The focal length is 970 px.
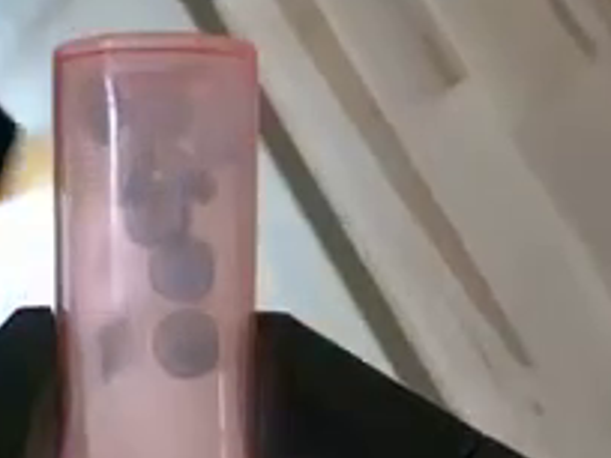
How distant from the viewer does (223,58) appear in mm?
114

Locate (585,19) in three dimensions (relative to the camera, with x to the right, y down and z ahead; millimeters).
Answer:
(97, -76, 375)

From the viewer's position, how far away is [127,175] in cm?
10.8

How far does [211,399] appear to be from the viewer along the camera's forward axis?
106 mm

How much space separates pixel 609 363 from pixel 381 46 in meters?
0.154

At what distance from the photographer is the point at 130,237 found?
0.107m

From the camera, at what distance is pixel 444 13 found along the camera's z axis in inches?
16.04

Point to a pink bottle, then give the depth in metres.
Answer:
(148, 243), 0.107 metres

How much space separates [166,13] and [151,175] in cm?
19.9

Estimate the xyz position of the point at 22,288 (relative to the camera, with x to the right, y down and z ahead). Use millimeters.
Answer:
(-114, 25, 382)

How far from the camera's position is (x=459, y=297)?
17.23 inches

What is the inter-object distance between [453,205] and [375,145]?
44 mm

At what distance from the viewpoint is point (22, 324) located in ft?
0.314

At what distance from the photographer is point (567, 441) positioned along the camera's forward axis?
425mm

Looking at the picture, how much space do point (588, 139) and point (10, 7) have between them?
0.218 meters
